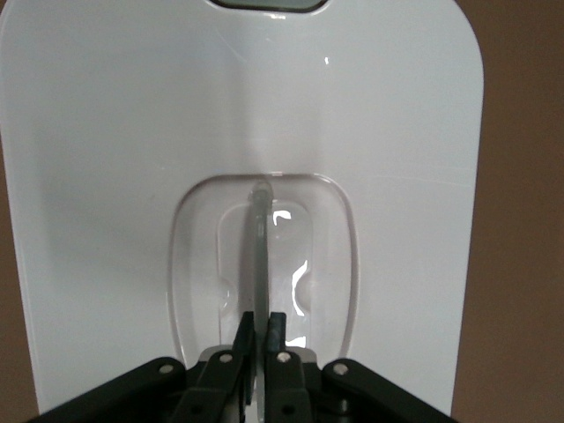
Which is closer to where the photo was taken from, the point at (447, 383) or the point at (284, 112)? Answer: the point at (284, 112)
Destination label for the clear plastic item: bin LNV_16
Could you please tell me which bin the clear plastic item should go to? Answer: Bin LNV_16
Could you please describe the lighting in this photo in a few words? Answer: Dim, with some bright reflections
Please tell me the depth of the point at (132, 159) as seen from the camera. Roughly is fine. Answer: about 16 centimeters
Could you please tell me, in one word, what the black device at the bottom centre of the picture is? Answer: Gripper
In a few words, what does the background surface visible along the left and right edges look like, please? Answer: Plain brown surface
